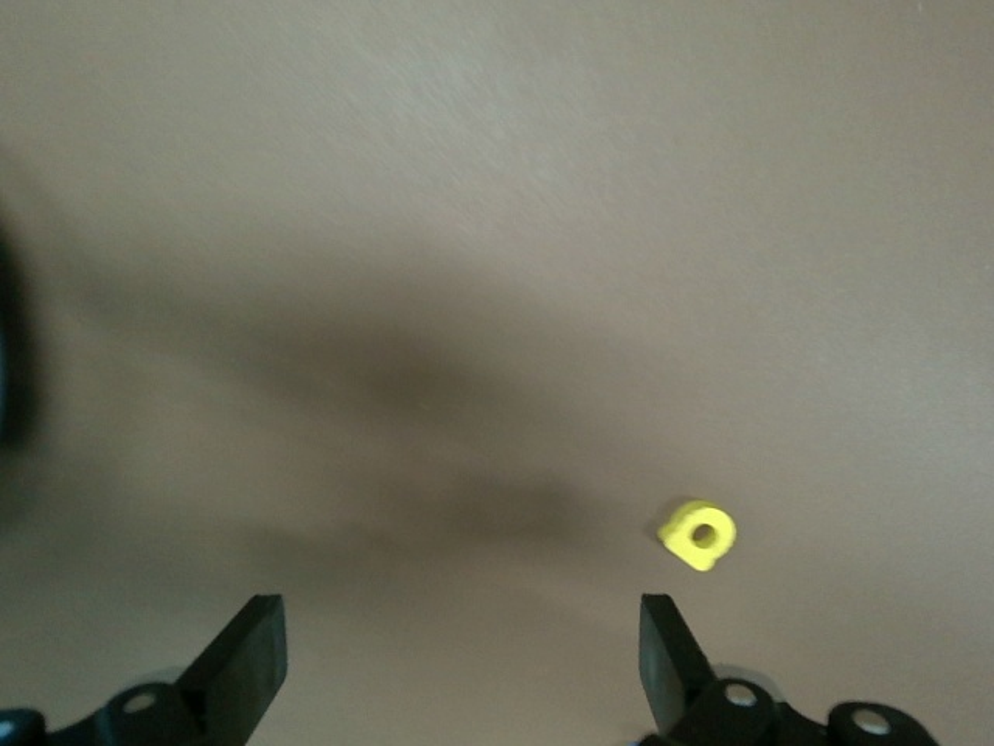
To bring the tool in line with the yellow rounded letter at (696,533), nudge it right.
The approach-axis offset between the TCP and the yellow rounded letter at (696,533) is 3.0 inches.
